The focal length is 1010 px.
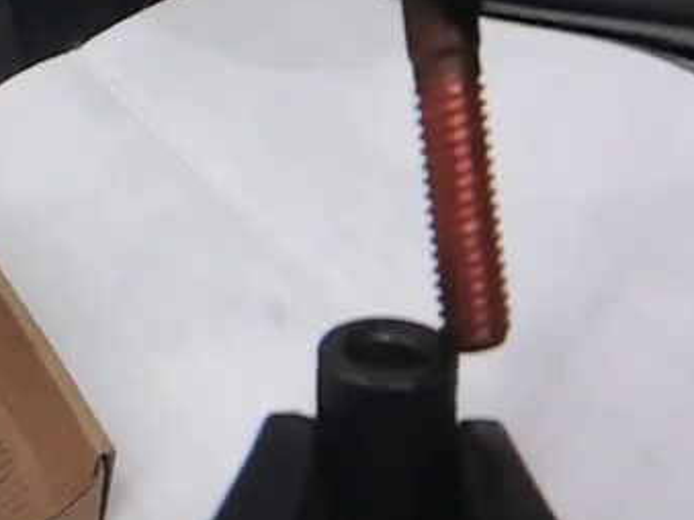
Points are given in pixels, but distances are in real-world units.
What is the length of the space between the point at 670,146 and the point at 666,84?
0.139ft

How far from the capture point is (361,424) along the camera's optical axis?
0.103m

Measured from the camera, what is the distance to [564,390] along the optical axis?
371 mm

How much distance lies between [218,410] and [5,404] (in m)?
0.067

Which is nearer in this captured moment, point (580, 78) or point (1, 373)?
point (1, 373)

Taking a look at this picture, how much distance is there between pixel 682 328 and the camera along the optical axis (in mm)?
397

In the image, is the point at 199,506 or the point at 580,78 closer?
the point at 199,506

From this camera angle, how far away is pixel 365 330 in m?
0.112

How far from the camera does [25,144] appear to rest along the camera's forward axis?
0.399 meters

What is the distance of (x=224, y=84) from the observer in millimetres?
441

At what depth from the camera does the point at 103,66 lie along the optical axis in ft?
1.416

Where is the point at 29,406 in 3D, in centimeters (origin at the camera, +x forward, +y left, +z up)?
(31.2, 9.5, -4.4)

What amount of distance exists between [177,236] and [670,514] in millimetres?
203

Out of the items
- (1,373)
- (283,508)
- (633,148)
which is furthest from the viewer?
(633,148)

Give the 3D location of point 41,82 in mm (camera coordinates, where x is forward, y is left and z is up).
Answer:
(420, 126, 74)

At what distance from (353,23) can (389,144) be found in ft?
0.265

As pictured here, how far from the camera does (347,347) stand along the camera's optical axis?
0.362 feet

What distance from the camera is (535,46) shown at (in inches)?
18.97

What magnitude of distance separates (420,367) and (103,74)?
0.353m

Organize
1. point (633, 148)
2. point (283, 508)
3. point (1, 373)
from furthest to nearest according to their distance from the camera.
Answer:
1. point (633, 148)
2. point (1, 373)
3. point (283, 508)

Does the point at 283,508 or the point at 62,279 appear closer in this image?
the point at 283,508

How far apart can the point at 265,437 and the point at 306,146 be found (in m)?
0.324

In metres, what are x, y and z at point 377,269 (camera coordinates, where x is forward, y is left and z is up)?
(0.396, -0.012, -0.004)
